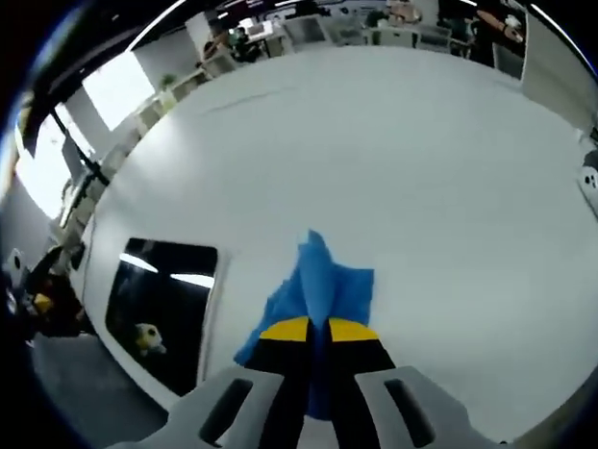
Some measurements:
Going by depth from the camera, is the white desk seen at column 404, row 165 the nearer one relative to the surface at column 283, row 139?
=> Yes.
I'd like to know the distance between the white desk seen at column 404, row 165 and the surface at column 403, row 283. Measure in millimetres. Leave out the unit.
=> 125
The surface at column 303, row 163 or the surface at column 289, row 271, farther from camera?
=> surface at column 303, row 163
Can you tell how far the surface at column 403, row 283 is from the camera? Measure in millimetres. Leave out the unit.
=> 132
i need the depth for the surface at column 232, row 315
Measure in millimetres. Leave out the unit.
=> 151
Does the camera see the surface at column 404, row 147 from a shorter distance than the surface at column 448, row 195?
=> No.
